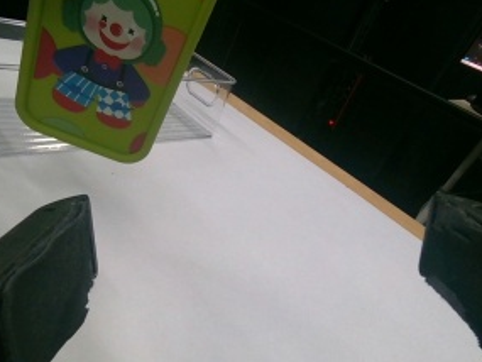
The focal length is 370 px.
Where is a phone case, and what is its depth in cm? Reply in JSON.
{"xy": [114, 32], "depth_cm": 17.2}
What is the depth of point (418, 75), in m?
1.471
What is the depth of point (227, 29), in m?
1.557
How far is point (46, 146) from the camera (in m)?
0.309
